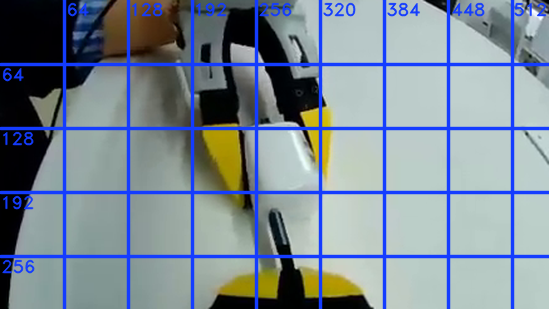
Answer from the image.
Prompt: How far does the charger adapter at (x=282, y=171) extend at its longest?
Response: That's around 2.1 inches.

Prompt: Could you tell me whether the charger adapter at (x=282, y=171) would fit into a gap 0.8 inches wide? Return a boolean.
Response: false

